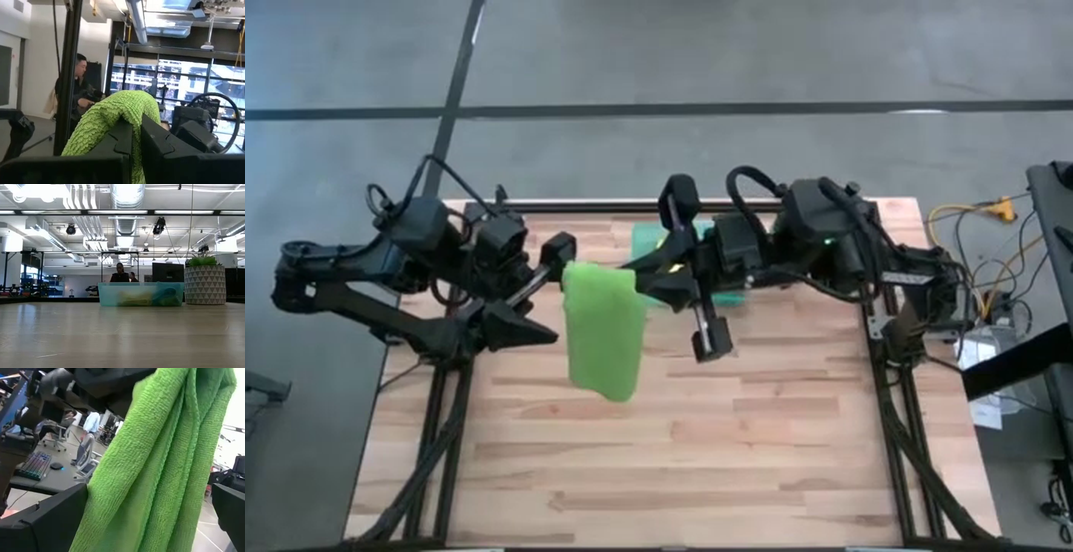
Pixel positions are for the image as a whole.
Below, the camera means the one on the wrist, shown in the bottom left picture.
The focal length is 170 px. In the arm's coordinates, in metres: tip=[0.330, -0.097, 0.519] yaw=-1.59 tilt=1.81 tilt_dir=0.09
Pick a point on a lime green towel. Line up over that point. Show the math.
Lime green towel: pixel (159, 471)
Going straight down, the gripper lands at: (150, 490)
Gap right in the image ≈ 0.000 m
Gap up in the image ≈ 0.001 m
Image right, in the arm's axes = (cos(yaw), sin(yaw)) = (cos(-1.59), sin(-1.59)) = (-0.019, -1.000)
Image up, in the arm's axes = (-sin(yaw), cos(yaw)) = (1.000, -0.019)
Move = gap right × image right + gap up × image up = 0.000 × (-0.019, -1.000) + 0.001 × (1.000, -0.019) = (0.001, 0.000) m
New position = tip + move = (0.330, -0.097) + (0.001, 0.000) = (0.331, -0.097) m
Distance to move = √(0.001² + 0.000²) = 0.001 m
Lined up already (within 0.02 m)? 0.001 < 0.02, so yes
